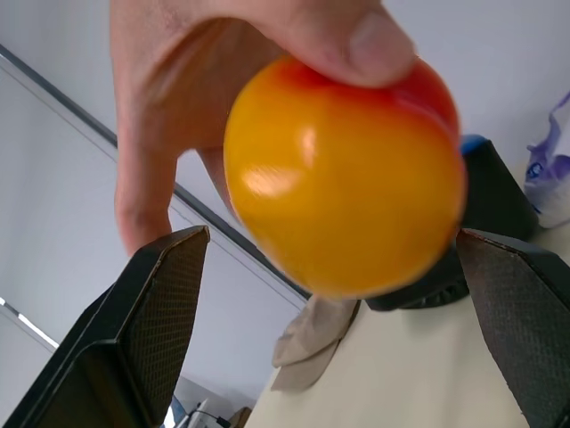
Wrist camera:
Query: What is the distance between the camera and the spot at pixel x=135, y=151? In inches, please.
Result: 5.1 inches
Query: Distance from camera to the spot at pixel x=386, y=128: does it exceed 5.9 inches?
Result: no
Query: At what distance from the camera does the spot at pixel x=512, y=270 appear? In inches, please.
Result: 3.0 inches
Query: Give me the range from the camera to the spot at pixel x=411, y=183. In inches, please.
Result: 3.2 inches
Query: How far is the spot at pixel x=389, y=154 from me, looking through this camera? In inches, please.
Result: 3.1 inches
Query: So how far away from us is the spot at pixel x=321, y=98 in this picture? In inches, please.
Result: 3.2 inches
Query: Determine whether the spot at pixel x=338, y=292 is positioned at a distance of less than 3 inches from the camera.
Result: no
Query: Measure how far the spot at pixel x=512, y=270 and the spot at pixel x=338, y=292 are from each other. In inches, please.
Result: 1.6 inches
